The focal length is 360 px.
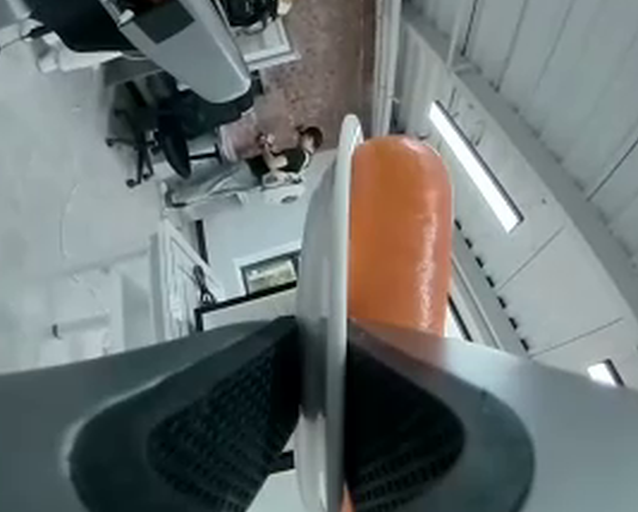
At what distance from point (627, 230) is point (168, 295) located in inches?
91.07

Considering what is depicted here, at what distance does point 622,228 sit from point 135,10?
248.1 centimetres

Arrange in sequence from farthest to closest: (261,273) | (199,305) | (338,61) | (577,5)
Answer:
(261,273)
(338,61)
(577,5)
(199,305)

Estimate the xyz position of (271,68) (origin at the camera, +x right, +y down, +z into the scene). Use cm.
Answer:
(-48.5, -184.4, 323.0)

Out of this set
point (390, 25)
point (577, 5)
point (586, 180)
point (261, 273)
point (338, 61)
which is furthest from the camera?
point (261, 273)

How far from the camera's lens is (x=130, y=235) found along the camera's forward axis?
248.8 cm

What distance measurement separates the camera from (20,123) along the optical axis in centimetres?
137.2

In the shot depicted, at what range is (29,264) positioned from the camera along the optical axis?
1.38 metres

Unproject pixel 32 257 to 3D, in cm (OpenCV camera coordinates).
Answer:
(-126.9, 8.1, 139.8)

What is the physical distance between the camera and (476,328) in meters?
3.86

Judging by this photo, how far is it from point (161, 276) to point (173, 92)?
2322 millimetres

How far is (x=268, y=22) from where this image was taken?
1.52 m

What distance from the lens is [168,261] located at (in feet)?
3.29

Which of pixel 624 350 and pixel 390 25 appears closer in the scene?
pixel 624 350

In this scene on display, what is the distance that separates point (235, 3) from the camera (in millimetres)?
1394

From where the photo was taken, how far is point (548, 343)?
9.979 ft

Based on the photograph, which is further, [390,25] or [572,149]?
[390,25]

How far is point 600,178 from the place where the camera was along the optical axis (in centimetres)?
180.0

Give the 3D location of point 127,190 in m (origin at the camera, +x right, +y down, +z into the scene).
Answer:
(-1.478, -0.444, 2.570)

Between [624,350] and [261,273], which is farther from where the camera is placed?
[261,273]

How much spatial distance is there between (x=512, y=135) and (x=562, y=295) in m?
1.34

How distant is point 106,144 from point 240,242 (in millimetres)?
2333

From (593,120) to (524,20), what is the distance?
0.77m
